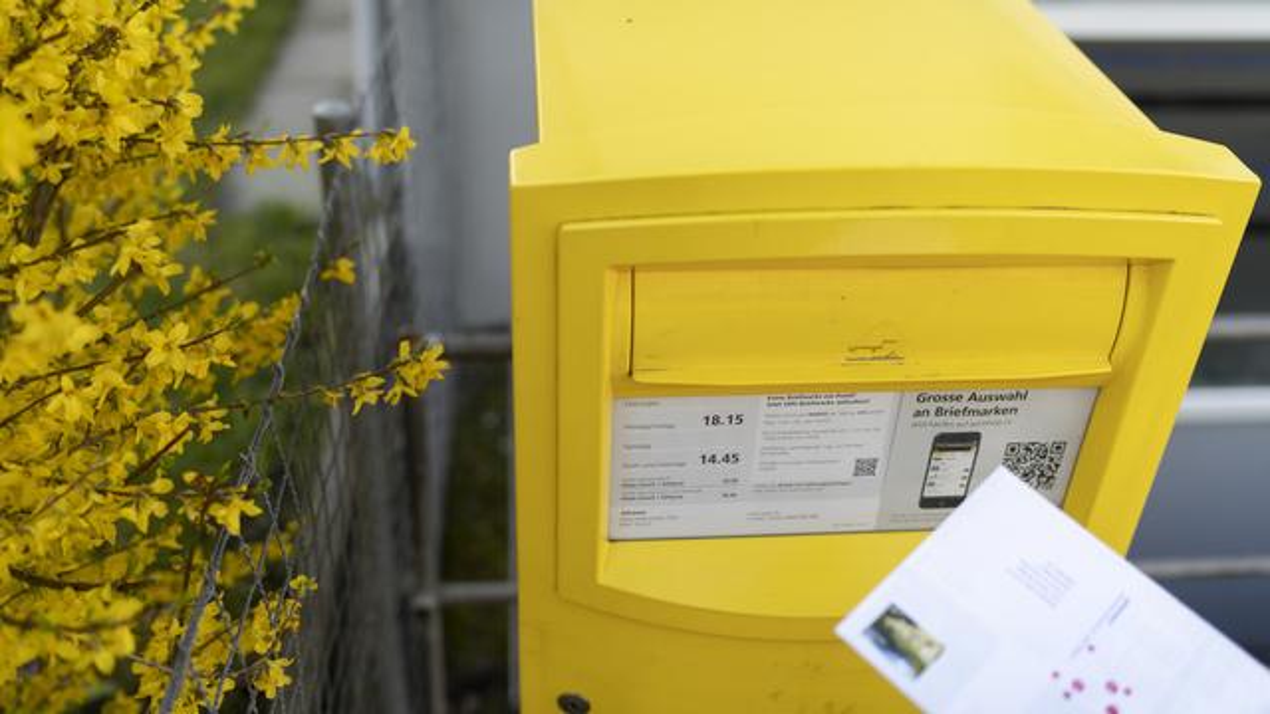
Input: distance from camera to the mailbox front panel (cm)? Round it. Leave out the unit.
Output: 95
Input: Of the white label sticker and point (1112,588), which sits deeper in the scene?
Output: white label sticker
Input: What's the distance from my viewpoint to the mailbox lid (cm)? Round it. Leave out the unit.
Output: 96
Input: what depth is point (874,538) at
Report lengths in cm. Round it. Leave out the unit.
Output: 106
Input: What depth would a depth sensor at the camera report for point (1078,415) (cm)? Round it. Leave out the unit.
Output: 103
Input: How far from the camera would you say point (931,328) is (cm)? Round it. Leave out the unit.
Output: 96
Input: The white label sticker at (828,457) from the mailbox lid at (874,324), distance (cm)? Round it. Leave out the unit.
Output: 11
